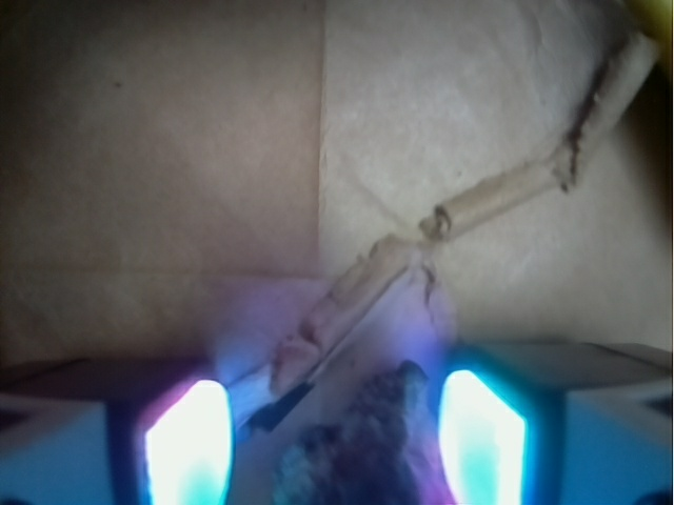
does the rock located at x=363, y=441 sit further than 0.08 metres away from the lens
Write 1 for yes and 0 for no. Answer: 0
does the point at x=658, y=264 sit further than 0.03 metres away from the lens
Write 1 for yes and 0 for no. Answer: 1
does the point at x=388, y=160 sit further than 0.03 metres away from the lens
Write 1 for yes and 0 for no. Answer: 1
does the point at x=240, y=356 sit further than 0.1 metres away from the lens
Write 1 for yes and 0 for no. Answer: 0
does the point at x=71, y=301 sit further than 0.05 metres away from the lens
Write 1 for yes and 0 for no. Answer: 1
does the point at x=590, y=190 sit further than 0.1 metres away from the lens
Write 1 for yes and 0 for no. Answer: 0
